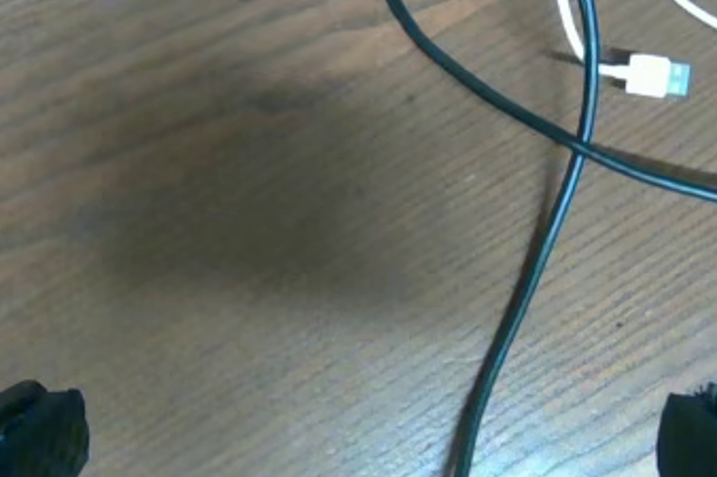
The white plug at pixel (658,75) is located 0.194m from the end effector's fingertips.
